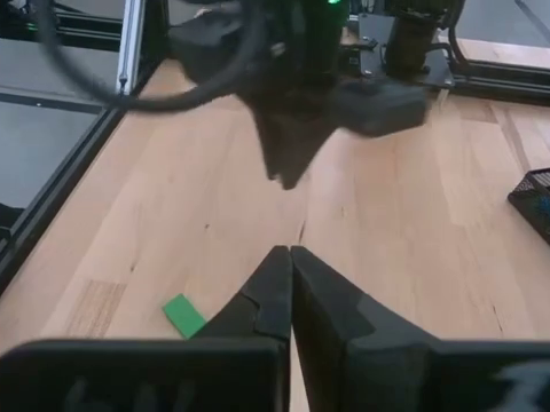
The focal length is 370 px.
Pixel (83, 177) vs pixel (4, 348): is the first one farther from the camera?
yes
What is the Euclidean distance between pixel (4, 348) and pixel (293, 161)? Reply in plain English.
Somewhere around 252 mm.
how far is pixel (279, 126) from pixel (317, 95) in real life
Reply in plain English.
42 mm or so.
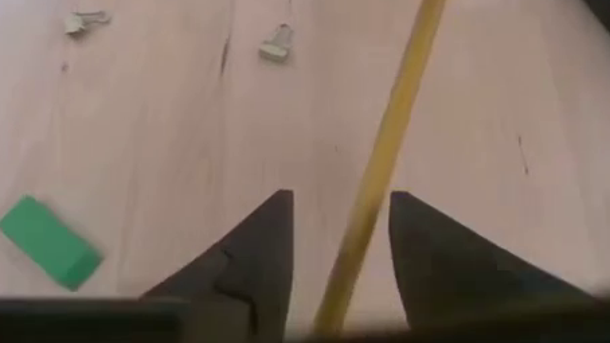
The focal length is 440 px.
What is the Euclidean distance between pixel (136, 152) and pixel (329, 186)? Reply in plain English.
Somewhere around 102 mm.
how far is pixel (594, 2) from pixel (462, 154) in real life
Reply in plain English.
138 mm or so.
